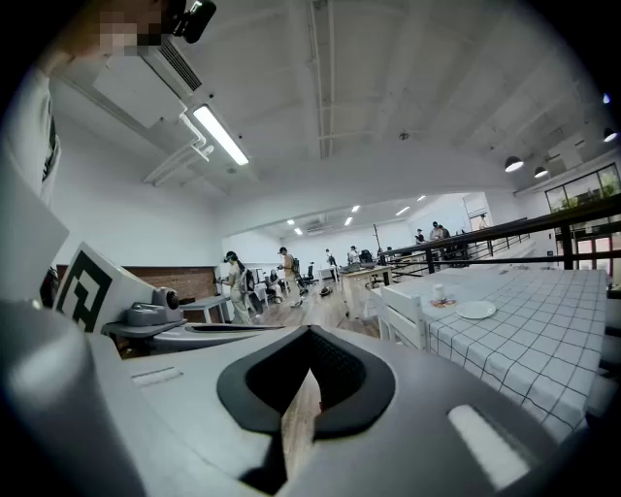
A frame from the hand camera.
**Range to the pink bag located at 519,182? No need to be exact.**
There isn't a pink bag in this view.

**Distance between the spot at 354,120 and the chair located at 405,317 please
No need to be exact.**
Around 3.2 m.

